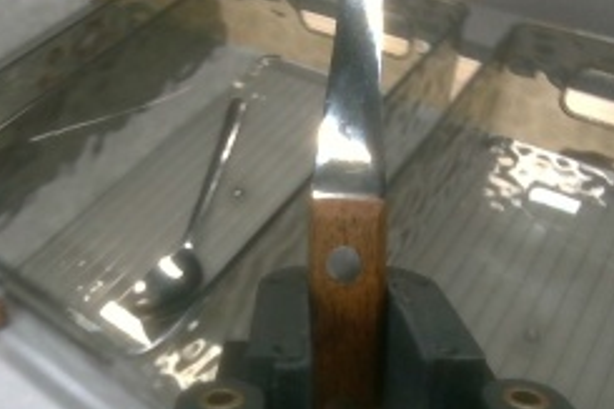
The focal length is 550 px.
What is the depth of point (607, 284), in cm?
27.4
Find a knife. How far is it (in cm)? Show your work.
Location: (349, 217)
Opposite edges: (308, 272), (384, 274)
Size in pixels = √((384 − 308)² + (274 − 272)²) = 76 px
Physical size ≈ 1.3 cm
Distance from the camera = focal length × physical size ÷ size in pixels = 550 × 1.3 ÷ 76 = 9.4 cm
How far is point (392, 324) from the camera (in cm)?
8.9
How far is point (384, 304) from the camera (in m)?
0.09
